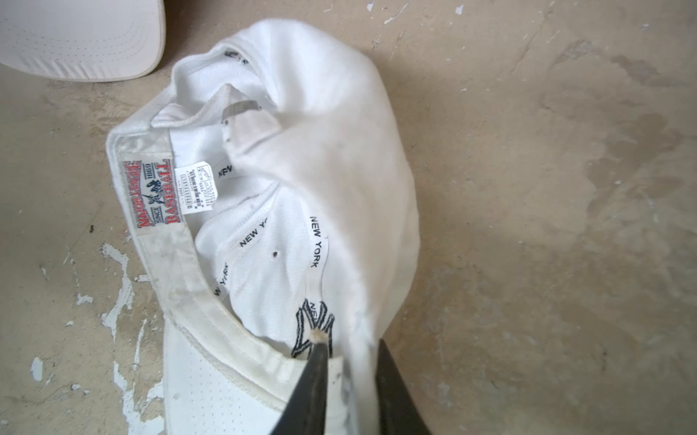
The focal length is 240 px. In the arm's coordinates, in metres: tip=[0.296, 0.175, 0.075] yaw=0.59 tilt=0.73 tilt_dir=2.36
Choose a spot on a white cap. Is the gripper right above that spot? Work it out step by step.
White cap: at (284, 265)
Where the gripper would land: (365, 328)
Error right in the image ≈ -0.051 m
Error up in the image ≈ 0.035 m
Image right, in the arm's axes = (cos(yaw), sin(yaw)) = (cos(0.59), sin(0.59)) = (0.831, 0.556)
Image up, in the arm's axes = (-sin(yaw), cos(yaw)) = (-0.556, 0.831)
Move = error right × image right + error up × image up = -0.051 × (0.831, 0.556) + 0.035 × (-0.556, 0.831) = (-0.062, 0.001) m
Target = tip + move = (0.296, 0.175) + (-0.062, 0.001) = (0.234, 0.176) m
Length of the move = √((-0.062)² + 0.001²) = 0.062 m
Lined up (within 0.02 m)? 0.062 ≥ 0.02, so no
